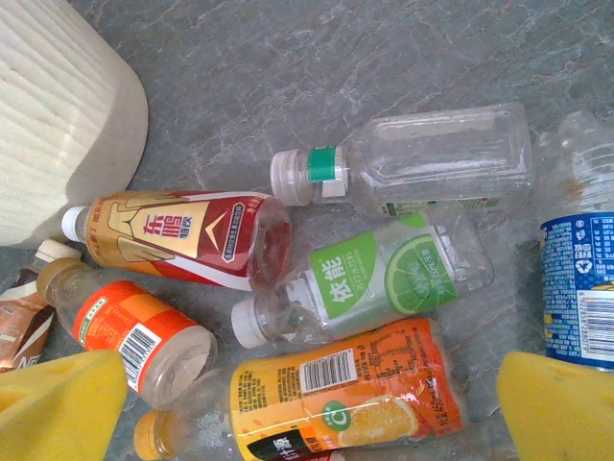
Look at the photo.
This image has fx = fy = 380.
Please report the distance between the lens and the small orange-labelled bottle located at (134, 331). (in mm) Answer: 238
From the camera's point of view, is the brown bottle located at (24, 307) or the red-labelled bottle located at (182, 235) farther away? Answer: brown bottle
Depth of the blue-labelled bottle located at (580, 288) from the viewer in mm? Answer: 187
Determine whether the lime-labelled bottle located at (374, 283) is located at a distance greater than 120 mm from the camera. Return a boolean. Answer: True
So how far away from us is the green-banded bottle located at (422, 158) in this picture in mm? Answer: 223
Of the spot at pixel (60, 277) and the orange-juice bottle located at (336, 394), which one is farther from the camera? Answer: spot at pixel (60, 277)
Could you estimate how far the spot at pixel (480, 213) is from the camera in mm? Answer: 260
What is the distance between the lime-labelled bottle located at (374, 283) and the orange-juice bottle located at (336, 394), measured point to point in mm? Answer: 63
